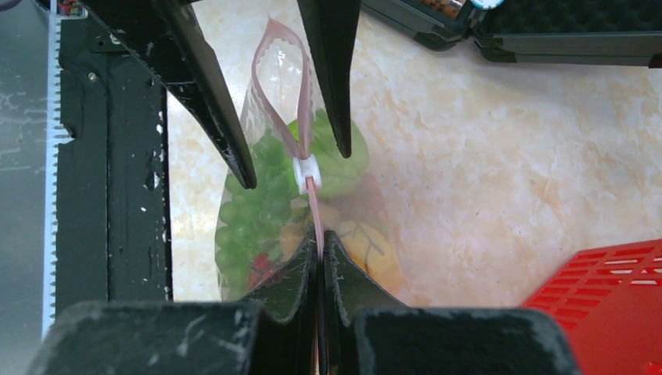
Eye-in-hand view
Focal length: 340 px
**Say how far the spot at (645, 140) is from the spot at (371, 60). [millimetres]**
375 mm

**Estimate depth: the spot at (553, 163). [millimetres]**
426 mm

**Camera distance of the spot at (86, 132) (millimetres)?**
388 mm

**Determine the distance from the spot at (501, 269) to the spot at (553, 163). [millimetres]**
152 mm

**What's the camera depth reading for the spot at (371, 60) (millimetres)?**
433 mm

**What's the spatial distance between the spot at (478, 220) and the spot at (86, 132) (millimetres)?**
470 mm

